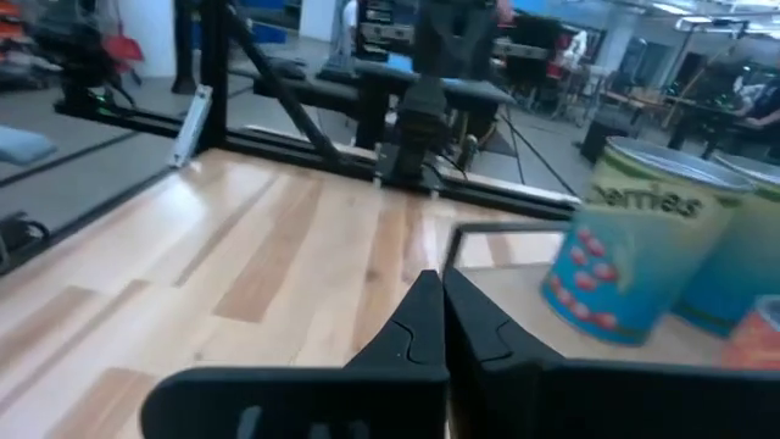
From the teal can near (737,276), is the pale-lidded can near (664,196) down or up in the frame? up
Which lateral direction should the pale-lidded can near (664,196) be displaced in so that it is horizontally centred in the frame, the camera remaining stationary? left
